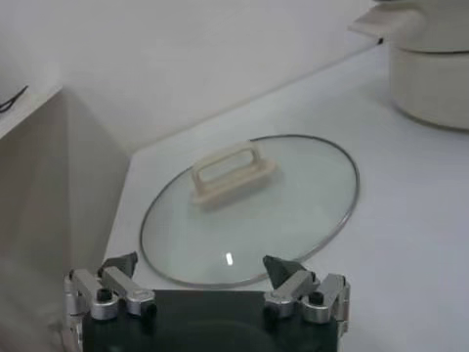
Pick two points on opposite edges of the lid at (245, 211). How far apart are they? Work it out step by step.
True span ≈ 27.1 cm
Edge pixels: (146, 259), (353, 161)
Apparent span = √((353 - 146)² + (259 - 161)²) = 229 px
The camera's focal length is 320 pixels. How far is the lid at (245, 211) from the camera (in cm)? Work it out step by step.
Depth = focal length × true span / apparent span = 320 × 27.1 / 229 = 37.9 cm
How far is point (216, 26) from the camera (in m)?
0.601
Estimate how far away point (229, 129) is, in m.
0.598
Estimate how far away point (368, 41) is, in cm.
61.7
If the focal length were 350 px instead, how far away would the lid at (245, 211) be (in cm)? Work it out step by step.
Depth = focal length × true span / apparent span = 350 × 27.1 / 229 = 41.4 cm
